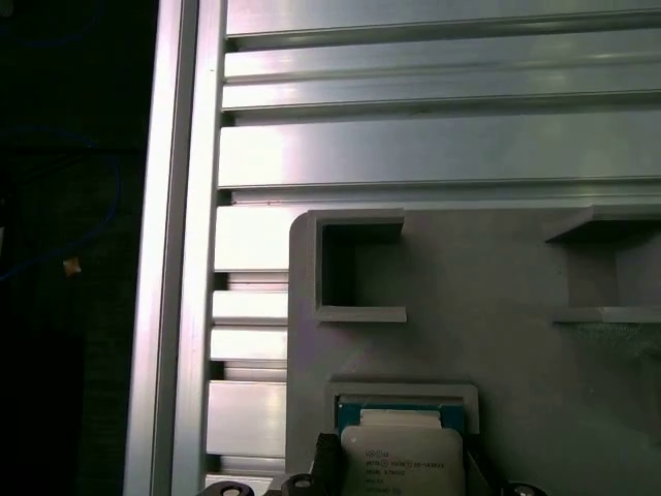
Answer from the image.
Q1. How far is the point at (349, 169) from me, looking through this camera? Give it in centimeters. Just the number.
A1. 18.4

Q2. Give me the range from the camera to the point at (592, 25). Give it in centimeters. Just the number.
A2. 18.7

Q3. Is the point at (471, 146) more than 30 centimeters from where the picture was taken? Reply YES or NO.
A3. NO.

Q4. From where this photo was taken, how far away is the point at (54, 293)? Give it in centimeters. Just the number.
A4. 112.0

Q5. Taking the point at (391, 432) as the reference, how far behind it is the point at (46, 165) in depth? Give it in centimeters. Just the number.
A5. 103.4

